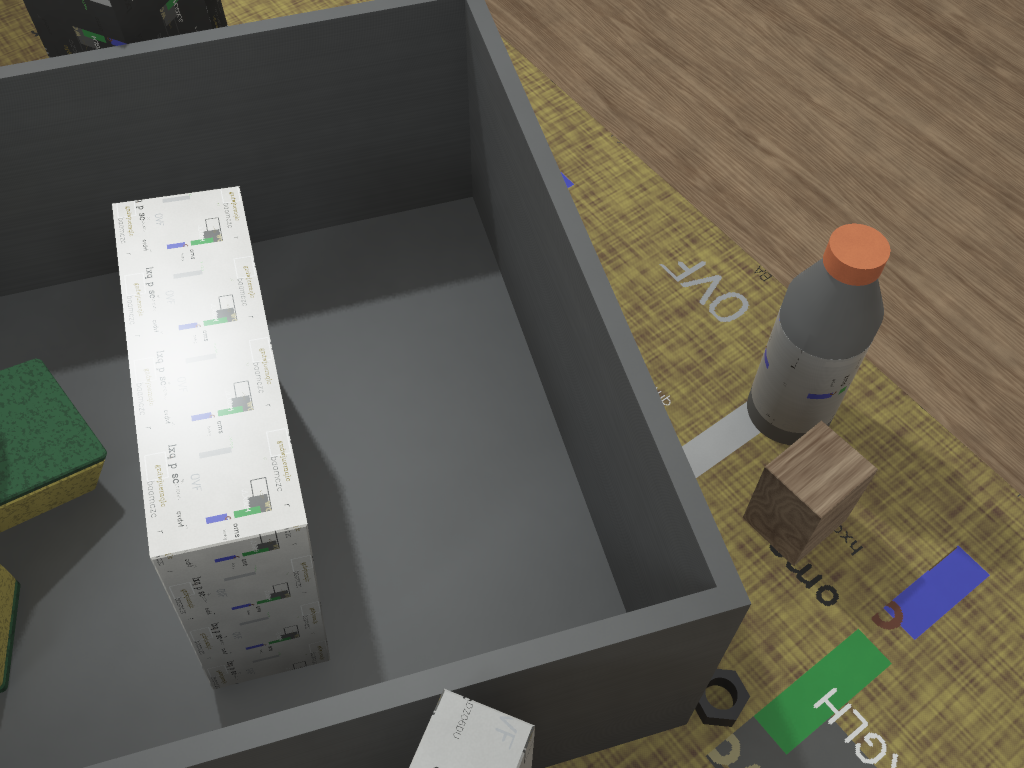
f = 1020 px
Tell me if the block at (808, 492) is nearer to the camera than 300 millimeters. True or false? False.
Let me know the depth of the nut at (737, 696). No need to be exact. ~530 millimeters.
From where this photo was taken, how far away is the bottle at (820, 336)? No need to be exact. ~538 millimeters.
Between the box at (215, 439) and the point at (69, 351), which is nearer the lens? The box at (215, 439).
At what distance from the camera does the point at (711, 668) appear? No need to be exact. ~455 millimeters.
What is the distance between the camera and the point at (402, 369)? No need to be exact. ~653 millimeters.
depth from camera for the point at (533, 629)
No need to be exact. ~559 millimeters.
